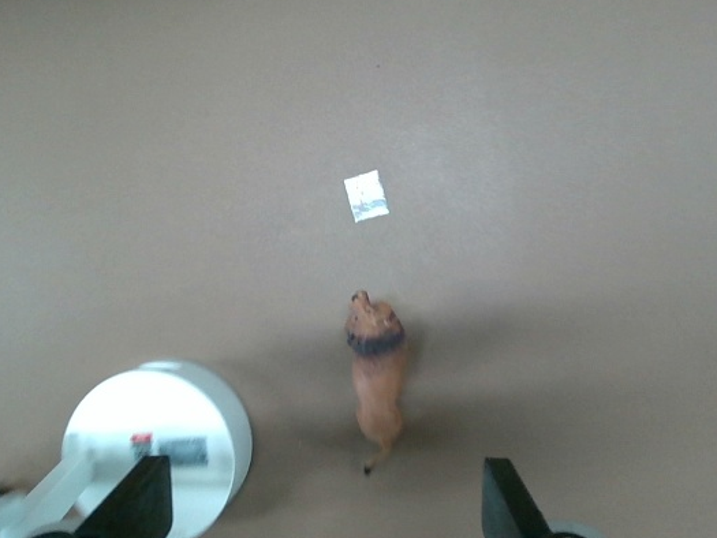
Where along the depth axis is point x=616, y=141, counting from the camera?
33.9 centimetres
distance from camera to the lion statue seen at x=374, y=373?
30.6 centimetres
I want to know how far the white round stand seen at x=168, y=443 is from the camera.
34.5 centimetres
How far is point x=689, y=531 from where the picture was taken?
34.4 centimetres
